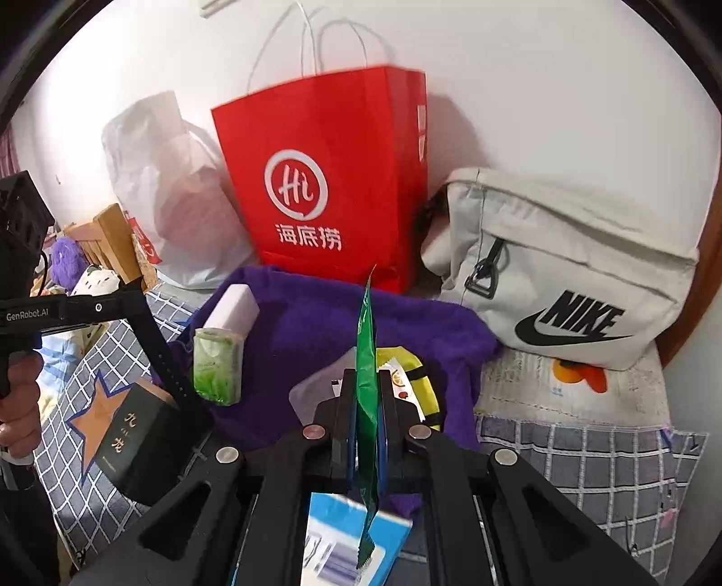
(1) Estimate how far the grey Nike pouch seen at (564, 271) lies from the red paper bag seen at (334, 180) in the physical scene.
A. 512 mm
B. 236 mm
Solution: B.
(2) I'd like to know which is nearer the camera: the purple towel seen at (406, 325) or the blue-and-white box seen at (343, 541).
A. the blue-and-white box
B. the purple towel
Solution: A.
(3) Say the depth of the red paper bag seen at (334, 180).
A. 253 mm
B. 59 mm
C. 155 mm
D. 95 mm
Solution: A.
(4) Say which is more distant from the camera: the flat green sachet seen at (367, 343) or the surface at (398, 368).
A. the surface at (398, 368)
B. the flat green sachet seen at (367, 343)
Solution: A.
(5) Give an estimate of the distance between the purple towel seen at (406, 325) and the blue-and-white box seen at (343, 541).
A. 227 mm
B. 331 mm
Solution: A.
(6) Find the depth of the surface at (437, 205).
A. 316 mm
B. 212 mm
Solution: A.
(7) From this vantage point, how far off is the grey Nike pouch seen at (564, 271)?
A. 333 mm
B. 867 mm
C. 206 mm
D. 537 mm
Solution: C.
(8) When you look at this picture and think about how far things are from the camera, which would you say is nearer, the surface at (396, 524) or the surface at (512, 295)?
A. the surface at (396, 524)
B. the surface at (512, 295)
Solution: A.
